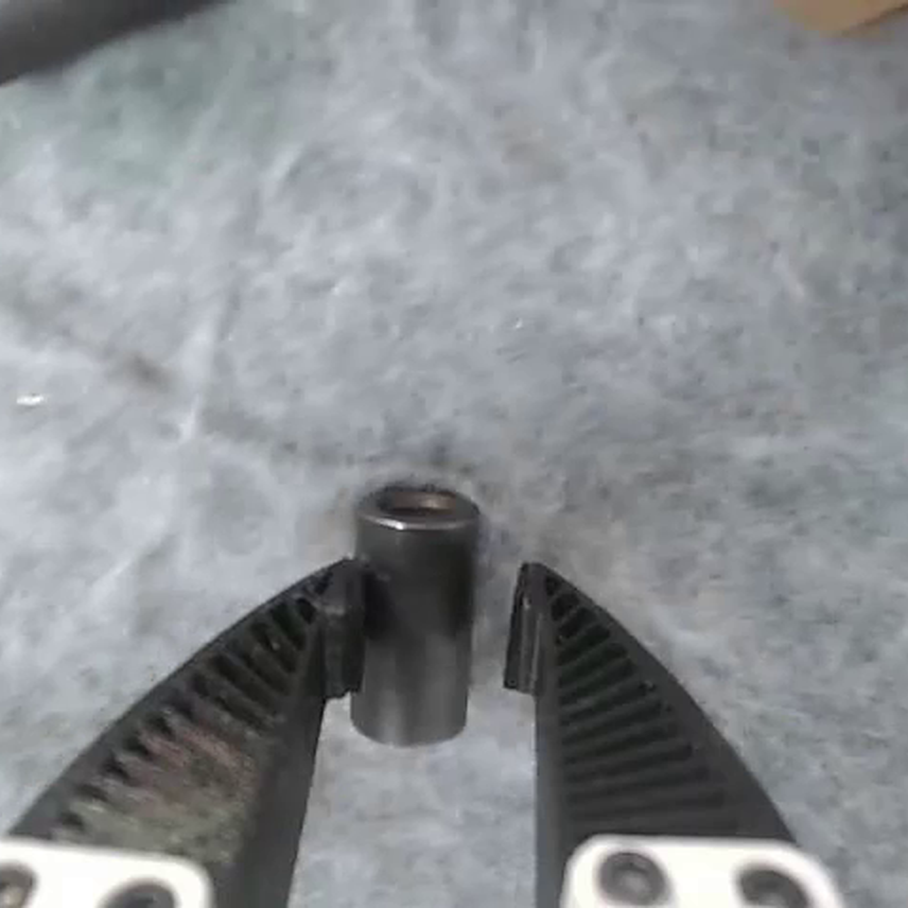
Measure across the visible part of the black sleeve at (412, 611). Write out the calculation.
Physical size ≈ 3.7 cm
Opposite edges: (404, 743), (420, 485)
Size in the image = √((420 − 404)² + (743 − 485)²) = 258 px
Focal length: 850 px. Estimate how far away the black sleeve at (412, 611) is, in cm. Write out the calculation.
Distance from the camera = focal length × physical size / size in the image = 850 × 3.7 / 258 = 12.2 cm
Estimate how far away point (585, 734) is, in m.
0.094
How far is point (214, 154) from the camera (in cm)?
12.2
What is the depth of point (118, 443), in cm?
12.9
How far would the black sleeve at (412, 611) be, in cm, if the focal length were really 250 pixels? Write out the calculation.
Distance from the camera = focal length × physical size / size in the image = 250 × 3.7 / 258 = 3.6 cm
